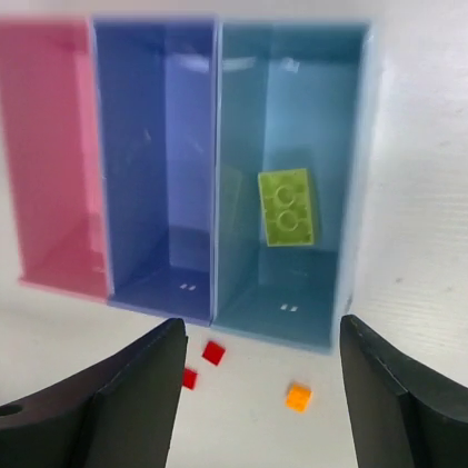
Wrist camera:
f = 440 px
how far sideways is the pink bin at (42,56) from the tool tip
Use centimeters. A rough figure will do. From here, 15cm to the left.
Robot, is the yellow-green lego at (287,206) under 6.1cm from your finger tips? No
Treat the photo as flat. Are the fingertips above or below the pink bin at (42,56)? The fingertips appear below the pink bin at (42,56) in the photo.
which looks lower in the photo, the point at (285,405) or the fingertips In the photo, the point at (285,405) appears lower than the fingertips.
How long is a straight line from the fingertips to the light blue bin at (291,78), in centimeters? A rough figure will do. About 19cm straight-line.
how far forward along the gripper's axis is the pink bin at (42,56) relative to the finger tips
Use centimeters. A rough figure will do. Estimated 21cm.
